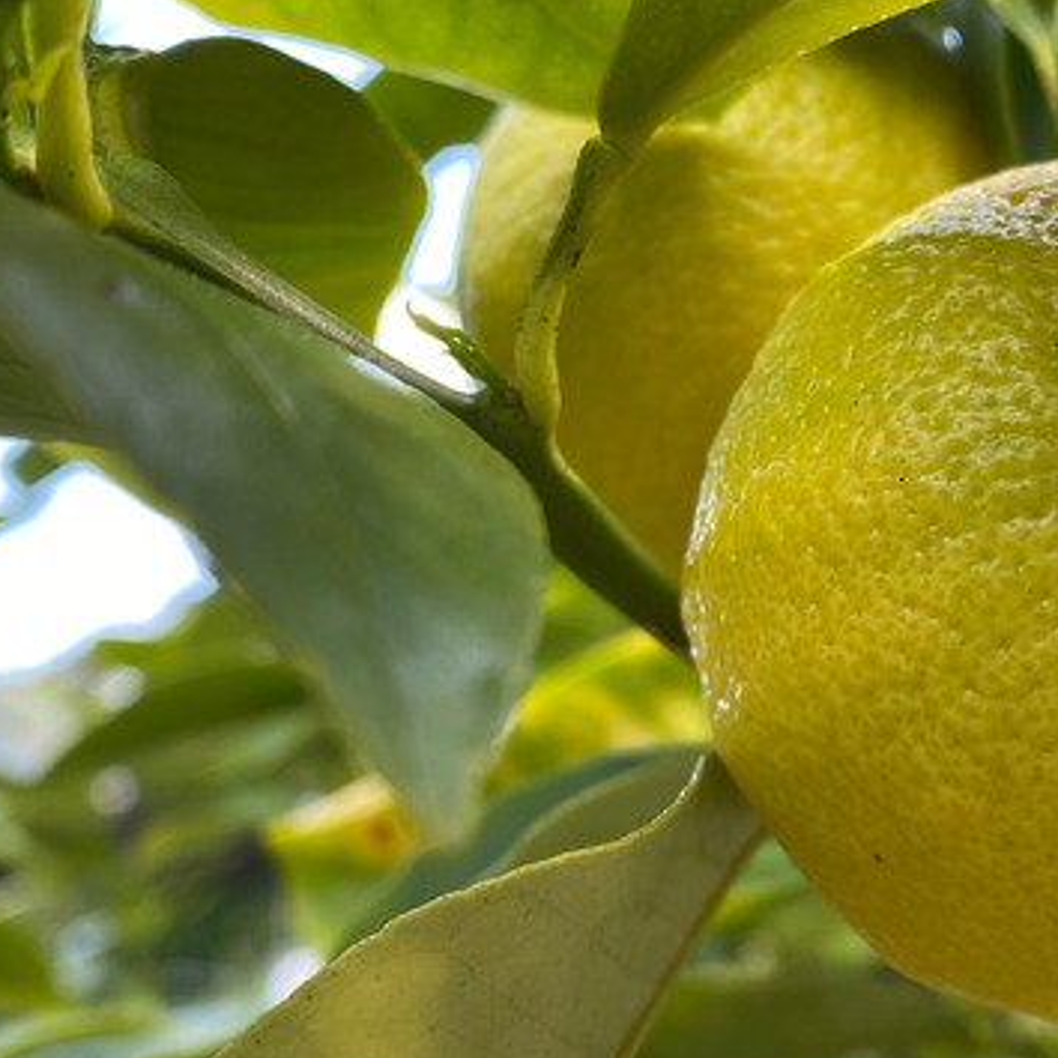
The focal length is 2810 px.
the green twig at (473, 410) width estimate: 0.5 cm
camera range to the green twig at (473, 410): 24.8 cm
